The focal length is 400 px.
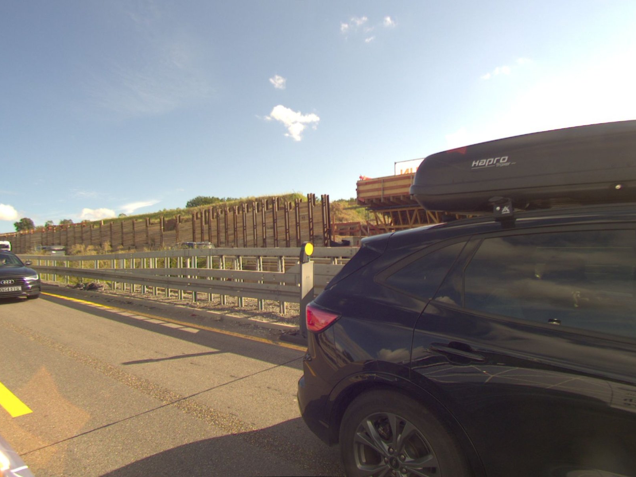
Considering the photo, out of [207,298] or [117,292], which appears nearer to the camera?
[207,298]

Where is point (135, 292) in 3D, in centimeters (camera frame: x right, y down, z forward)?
(-555, 159, 1178)

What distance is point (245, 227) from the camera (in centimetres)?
3289

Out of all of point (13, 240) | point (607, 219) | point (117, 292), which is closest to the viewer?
point (607, 219)

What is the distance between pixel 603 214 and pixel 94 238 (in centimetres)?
5860

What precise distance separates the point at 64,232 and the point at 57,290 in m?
53.6

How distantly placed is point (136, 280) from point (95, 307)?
5.43 ft

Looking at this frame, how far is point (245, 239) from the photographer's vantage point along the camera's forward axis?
32.8 m

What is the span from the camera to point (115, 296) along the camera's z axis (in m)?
11.1

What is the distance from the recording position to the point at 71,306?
10.1 meters

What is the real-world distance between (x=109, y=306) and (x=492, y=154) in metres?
10.2

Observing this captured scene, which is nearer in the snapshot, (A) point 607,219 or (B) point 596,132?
(A) point 607,219

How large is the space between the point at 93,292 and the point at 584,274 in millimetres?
13741

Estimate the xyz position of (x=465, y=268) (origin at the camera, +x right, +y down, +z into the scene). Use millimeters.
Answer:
(776, 155, 2132)

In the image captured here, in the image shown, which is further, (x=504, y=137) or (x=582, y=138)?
(x=504, y=137)

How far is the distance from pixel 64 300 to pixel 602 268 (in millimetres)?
12716

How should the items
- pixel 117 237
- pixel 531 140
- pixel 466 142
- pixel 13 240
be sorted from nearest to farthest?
pixel 531 140 → pixel 466 142 → pixel 117 237 → pixel 13 240

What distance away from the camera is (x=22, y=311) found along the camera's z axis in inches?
361

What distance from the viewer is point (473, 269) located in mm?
2331

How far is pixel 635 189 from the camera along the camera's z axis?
1893mm

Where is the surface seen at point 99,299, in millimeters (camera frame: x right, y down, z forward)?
(-6350, 1711, 11236)

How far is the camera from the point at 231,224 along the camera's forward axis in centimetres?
3389

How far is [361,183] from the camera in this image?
83.6 feet
